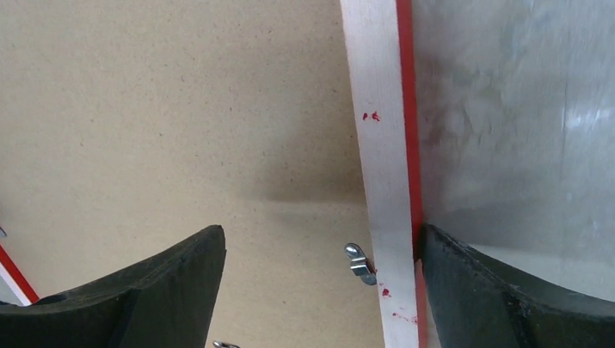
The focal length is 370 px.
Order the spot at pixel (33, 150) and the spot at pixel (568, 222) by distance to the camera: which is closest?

The spot at pixel (568, 222).

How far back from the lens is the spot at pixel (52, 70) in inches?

Around 7.6 inches.

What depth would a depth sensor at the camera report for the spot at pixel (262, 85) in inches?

Around 5.7 inches.

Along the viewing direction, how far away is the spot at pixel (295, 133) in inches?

Around 5.9 inches.

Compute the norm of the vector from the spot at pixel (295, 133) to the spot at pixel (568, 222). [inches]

Around 4.1 inches.

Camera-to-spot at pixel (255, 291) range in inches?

Around 8.6 inches.

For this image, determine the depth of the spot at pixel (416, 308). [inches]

Around 6.1 inches.

